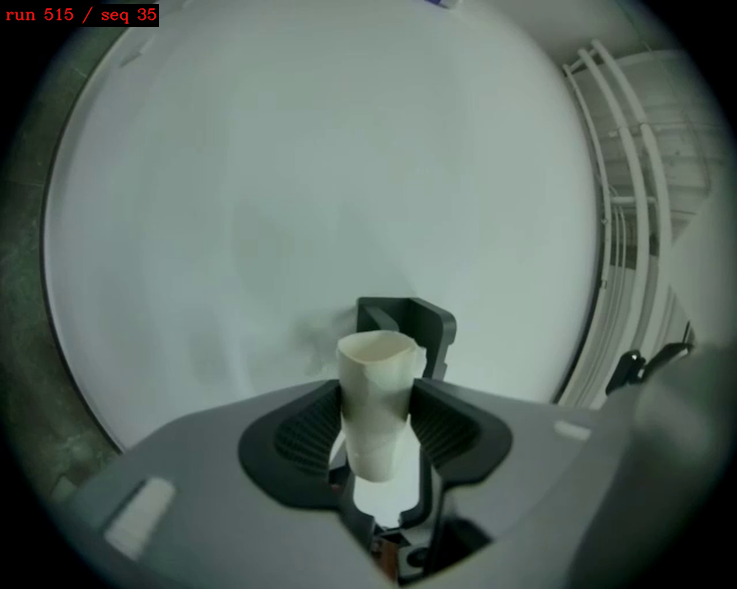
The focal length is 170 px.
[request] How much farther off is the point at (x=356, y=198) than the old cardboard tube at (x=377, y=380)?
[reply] Approx. 5 inches
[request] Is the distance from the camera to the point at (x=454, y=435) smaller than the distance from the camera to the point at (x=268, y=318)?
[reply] Yes
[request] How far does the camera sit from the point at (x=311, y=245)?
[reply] Approx. 8 inches
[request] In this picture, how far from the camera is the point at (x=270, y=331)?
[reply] Approx. 9 inches
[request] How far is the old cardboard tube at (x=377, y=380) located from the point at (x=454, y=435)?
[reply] Approx. 2 inches
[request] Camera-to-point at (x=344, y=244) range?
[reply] Approx. 9 inches
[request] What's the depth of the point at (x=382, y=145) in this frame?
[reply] Approx. 8 inches
